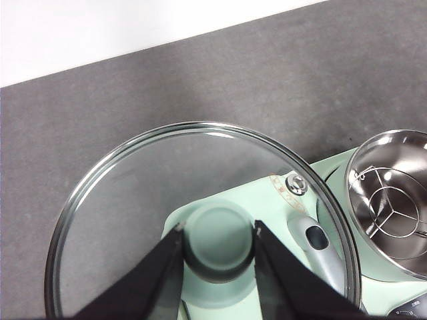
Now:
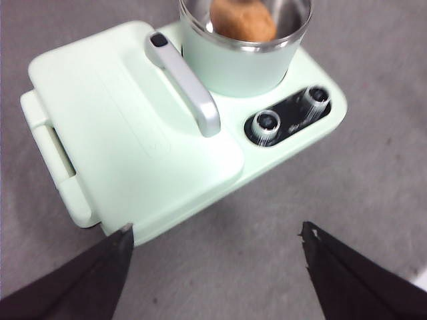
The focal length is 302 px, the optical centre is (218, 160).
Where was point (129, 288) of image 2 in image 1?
out of view
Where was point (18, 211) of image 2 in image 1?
out of view
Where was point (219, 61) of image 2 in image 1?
[380, 265]
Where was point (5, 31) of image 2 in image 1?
[125, 125]
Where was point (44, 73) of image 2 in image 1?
hidden
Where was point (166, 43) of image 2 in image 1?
[326, 242]
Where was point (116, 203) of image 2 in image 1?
out of view
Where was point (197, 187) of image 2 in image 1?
out of view
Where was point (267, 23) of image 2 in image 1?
out of view
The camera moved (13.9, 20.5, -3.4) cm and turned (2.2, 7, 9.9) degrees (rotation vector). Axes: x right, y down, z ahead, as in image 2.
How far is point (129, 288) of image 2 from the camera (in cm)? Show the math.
Same point in image 1: out of view, so can't triangulate
Depth by eye ≈ 34.6 cm
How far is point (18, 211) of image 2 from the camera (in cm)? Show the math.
Same point in image 1: out of view, so can't triangulate
Depth by eye ≈ 37.2 cm
